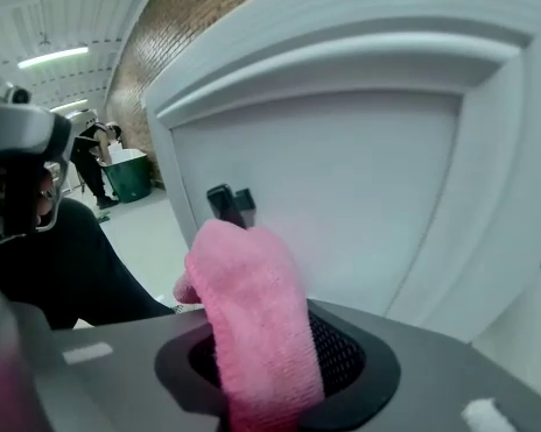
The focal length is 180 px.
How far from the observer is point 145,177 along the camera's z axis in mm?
2088

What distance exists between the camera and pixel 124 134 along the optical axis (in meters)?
2.71

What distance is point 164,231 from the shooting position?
130.3cm

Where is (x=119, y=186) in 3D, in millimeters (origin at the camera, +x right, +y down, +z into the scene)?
(-1925, -362, 1858)

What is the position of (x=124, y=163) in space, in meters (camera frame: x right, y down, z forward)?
(-1.783, -0.626, 1.761)

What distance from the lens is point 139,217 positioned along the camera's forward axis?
1.58m

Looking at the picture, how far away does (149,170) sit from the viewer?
225.3 centimetres

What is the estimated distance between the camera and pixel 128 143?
105.48 inches

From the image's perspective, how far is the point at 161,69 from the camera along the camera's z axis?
1.25m

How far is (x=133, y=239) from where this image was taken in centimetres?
122.7

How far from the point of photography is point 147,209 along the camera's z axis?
1.75 m
